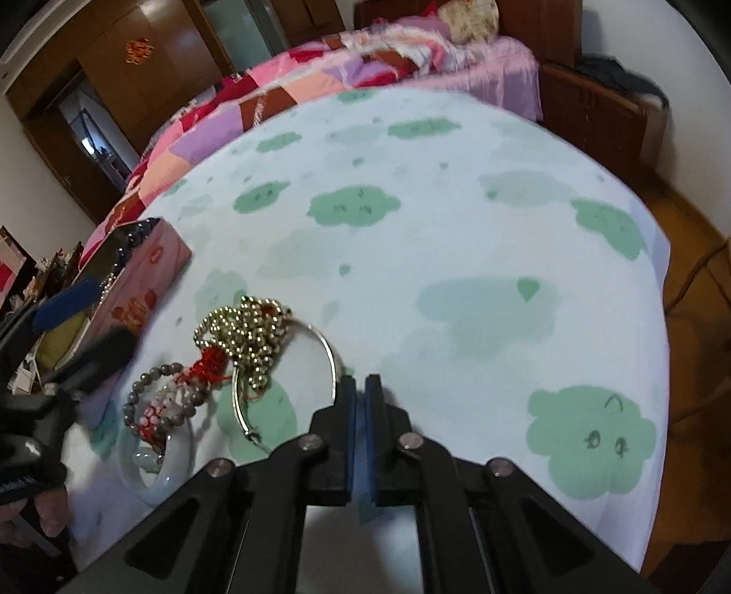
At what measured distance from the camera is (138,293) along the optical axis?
192mm

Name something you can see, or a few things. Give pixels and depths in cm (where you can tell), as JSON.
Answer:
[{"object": "silver bangle", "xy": [329, 353]}, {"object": "tin", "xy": [126, 281], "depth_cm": 18.0}]

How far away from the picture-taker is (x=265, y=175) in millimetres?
276

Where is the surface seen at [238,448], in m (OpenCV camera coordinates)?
(-0.063, 0.074, 0.120)

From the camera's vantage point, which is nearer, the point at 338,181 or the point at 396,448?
the point at 396,448

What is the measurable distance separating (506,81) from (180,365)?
128.9 cm

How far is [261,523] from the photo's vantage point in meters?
0.045

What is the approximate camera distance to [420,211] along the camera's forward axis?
0.587ft

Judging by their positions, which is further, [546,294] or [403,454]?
[546,294]

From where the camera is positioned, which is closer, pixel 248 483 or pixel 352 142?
pixel 248 483

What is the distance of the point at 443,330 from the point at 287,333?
8.1 cm

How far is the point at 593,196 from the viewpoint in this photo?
0.138 meters

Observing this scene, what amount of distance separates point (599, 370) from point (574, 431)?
0.094ft

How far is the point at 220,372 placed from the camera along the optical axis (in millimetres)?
148

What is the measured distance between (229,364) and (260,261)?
0.079 metres

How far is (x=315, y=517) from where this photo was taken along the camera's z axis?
0.303ft

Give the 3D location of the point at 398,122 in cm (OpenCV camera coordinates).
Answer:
(3.5, -17.9, 26.1)

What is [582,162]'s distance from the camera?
0.525 ft
